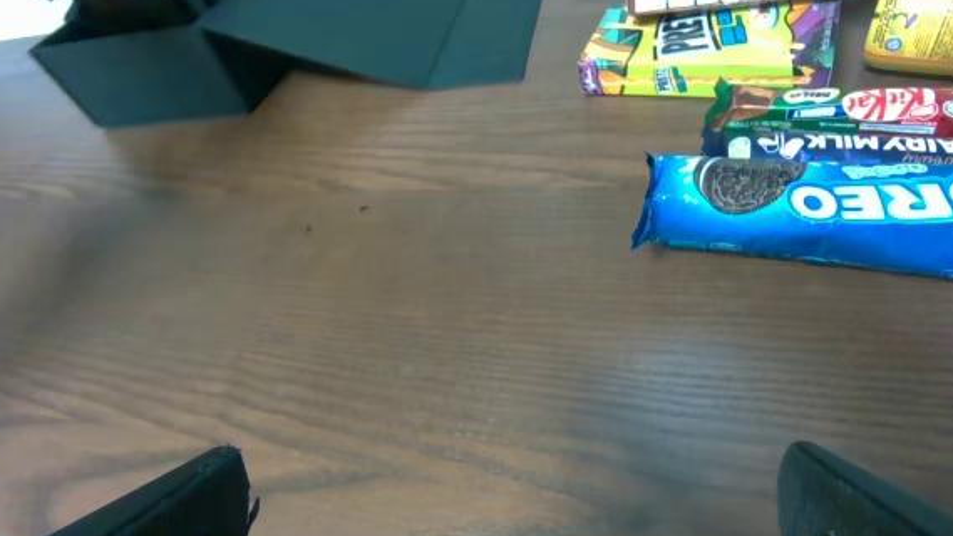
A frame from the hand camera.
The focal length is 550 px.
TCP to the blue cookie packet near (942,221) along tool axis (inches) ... 5.2
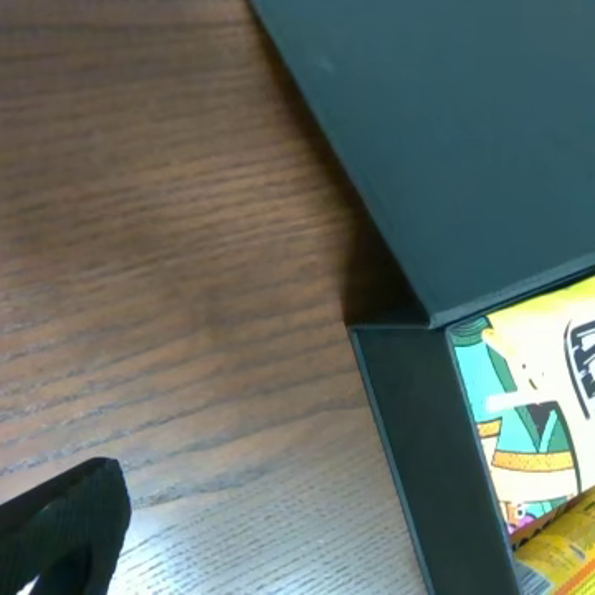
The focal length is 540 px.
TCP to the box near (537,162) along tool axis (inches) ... 6.1
